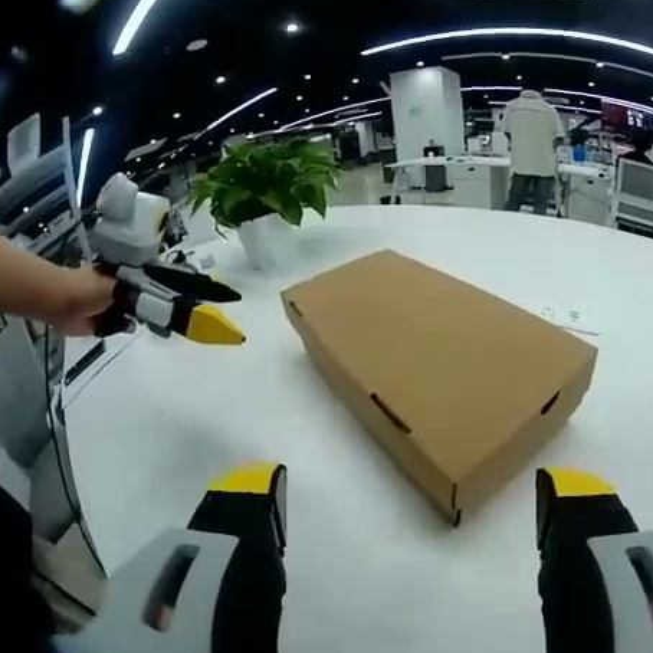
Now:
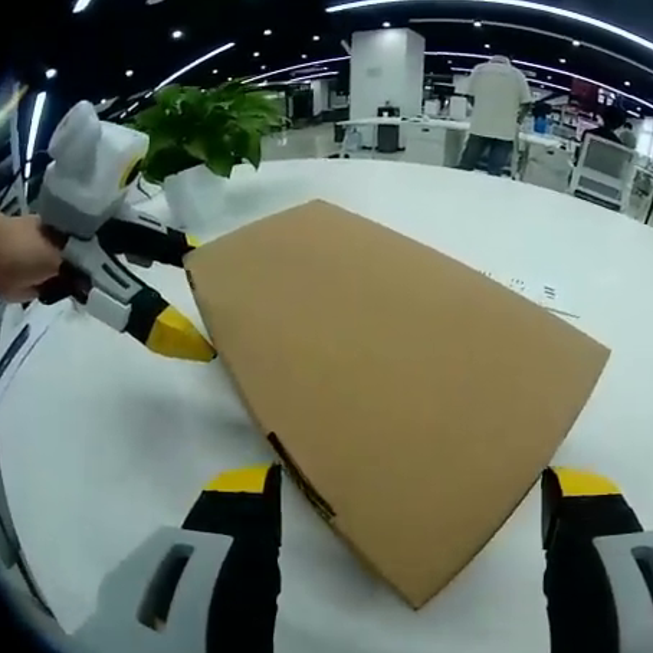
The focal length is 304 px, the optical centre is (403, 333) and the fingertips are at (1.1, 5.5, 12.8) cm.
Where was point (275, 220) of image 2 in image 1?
[351, 267]
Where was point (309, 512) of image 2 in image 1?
[379, 469]
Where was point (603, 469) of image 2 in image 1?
[602, 468]
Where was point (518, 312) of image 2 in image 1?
[523, 327]
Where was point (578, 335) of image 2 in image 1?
[573, 341]
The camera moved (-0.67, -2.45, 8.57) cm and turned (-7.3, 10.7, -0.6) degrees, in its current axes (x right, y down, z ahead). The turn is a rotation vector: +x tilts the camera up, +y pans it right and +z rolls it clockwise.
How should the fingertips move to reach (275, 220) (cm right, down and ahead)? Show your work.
Same point in image 1: (351, 267)
Lens distortion: too large to triangulate
Depth ~ 24.7 cm
Right of the camera ~ -11.7 cm
Down from the camera ~ -10.4 cm
Offset = (right, down, depth) - fingertips = (-11.7, -10.4, 24.7) - (1.1, 5.5, 12.8) = (-12.8, -15.9, 11.9) cm
Would the fingertips close on that exact spot? no
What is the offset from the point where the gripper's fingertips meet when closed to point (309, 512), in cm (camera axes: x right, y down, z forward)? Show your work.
Same point in image 1: (379, 469)
Lens distortion: too large to triangulate
Depth ~ 15.9 cm
Right of the camera ~ -5.8 cm
Down from the camera ~ 11.1 cm
Offset = (right, down, depth) - fingertips = (-5.8, 11.1, 15.9) - (1.1, 5.5, 12.8) = (-6.9, 5.6, 3.1) cm
Would the fingertips close on that exact spot? no
